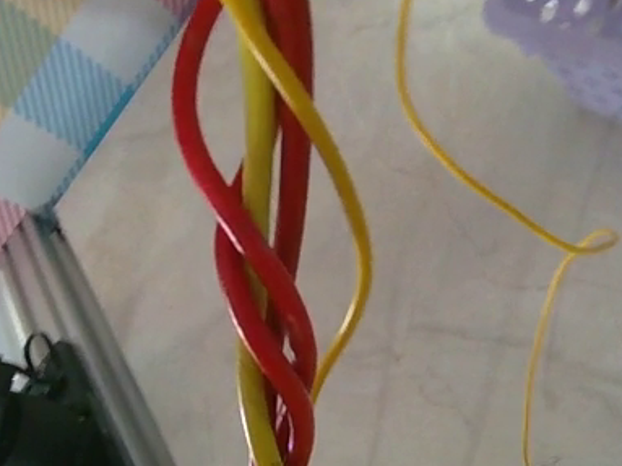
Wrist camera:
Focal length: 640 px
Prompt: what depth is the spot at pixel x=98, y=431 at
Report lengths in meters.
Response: 0.440

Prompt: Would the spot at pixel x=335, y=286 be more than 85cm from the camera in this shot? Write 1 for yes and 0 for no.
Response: 0

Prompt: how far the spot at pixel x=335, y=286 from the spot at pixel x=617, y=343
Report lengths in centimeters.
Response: 15.5

